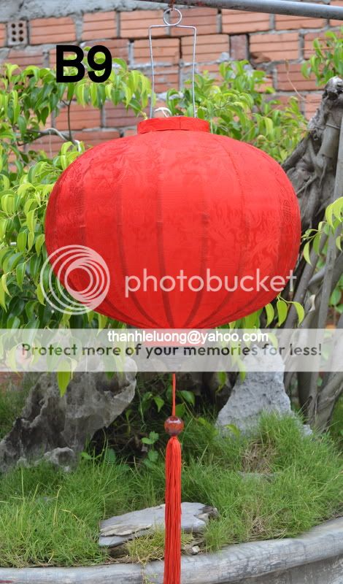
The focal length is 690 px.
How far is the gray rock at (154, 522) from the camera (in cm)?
219.7
